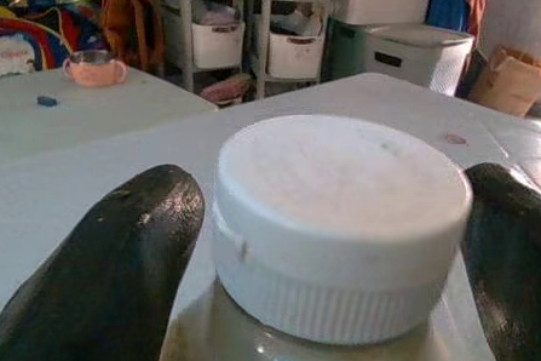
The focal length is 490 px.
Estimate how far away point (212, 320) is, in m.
0.07
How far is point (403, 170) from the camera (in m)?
0.08
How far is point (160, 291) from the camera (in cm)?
7.3
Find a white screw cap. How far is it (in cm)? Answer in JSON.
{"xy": [339, 218], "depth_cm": 6.2}
